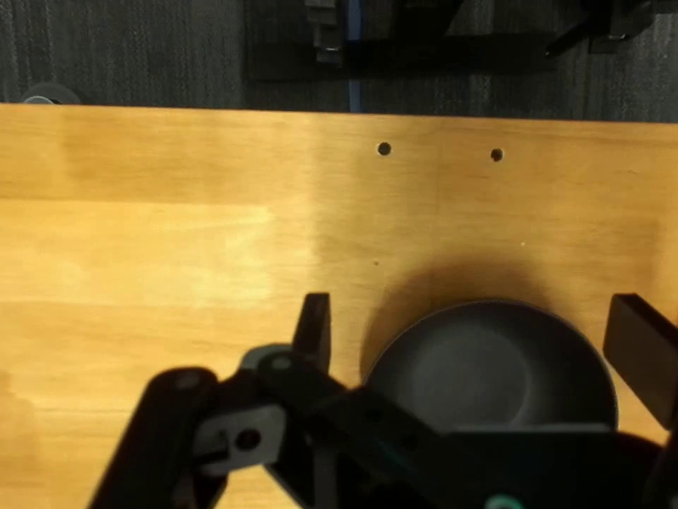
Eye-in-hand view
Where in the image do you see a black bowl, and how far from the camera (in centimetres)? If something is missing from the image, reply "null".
472,367, 39.0 centimeters
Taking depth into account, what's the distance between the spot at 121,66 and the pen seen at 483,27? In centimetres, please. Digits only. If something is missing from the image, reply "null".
null
